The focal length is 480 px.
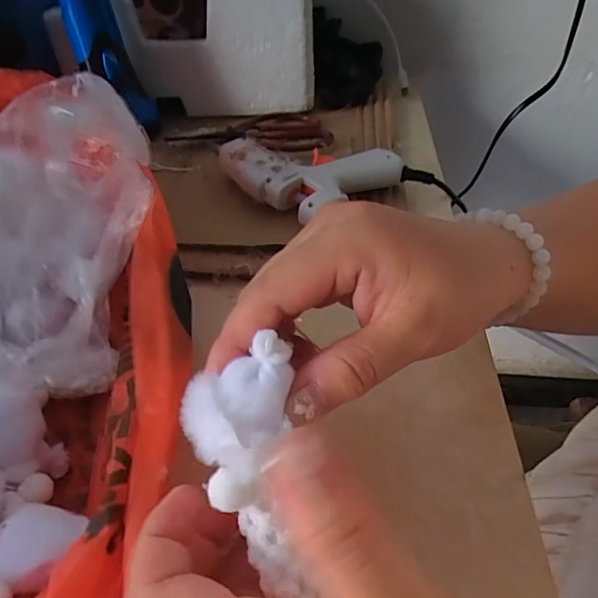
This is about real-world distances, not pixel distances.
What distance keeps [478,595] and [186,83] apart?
1.495ft

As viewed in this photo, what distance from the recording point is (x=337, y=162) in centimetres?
37.8

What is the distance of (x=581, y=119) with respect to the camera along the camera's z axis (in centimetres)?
60.8

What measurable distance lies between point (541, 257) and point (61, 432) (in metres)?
0.243

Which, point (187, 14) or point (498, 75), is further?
point (498, 75)

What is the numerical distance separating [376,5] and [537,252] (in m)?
0.453

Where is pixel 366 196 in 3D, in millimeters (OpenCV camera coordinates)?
(53, -79, 384)

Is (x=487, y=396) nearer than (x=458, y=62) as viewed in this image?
Yes

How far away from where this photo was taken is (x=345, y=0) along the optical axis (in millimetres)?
522

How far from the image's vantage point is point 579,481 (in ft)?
1.004

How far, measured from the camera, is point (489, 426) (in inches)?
9.84

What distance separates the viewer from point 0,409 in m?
0.203

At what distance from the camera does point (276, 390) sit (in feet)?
0.506

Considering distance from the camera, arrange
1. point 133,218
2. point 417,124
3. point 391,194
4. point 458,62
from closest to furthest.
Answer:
1. point 133,218
2. point 391,194
3. point 417,124
4. point 458,62

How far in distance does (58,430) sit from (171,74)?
1.120 ft

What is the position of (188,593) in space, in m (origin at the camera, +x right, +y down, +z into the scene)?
(-0.030, 0.080, 0.126)

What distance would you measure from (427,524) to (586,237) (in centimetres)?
18.3

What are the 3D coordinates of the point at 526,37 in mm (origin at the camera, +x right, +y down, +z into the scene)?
(258, -295, 566)

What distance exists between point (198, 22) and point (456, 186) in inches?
15.29

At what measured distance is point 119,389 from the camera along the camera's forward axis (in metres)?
0.217

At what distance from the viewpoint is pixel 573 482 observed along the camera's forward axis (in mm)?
311

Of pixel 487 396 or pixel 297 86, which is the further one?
pixel 297 86

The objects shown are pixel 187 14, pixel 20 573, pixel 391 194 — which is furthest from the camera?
pixel 187 14
